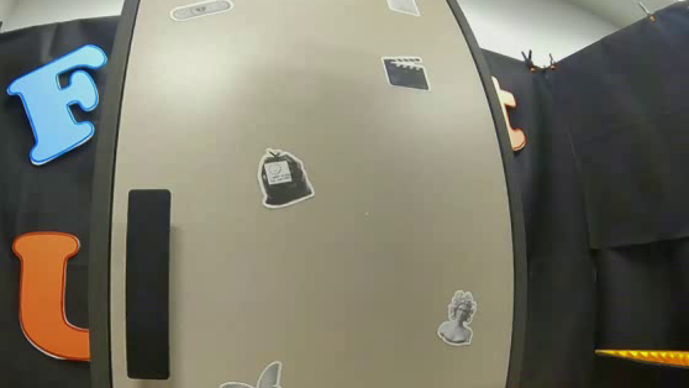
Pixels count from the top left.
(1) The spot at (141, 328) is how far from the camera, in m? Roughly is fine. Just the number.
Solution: 0.23
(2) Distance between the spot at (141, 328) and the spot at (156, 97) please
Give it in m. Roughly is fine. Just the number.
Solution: 0.23
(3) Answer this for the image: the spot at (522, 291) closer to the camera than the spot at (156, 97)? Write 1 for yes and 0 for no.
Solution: 0
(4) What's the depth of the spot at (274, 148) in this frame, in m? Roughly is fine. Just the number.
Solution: 0.33
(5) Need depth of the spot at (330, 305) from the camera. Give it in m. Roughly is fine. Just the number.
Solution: 0.31
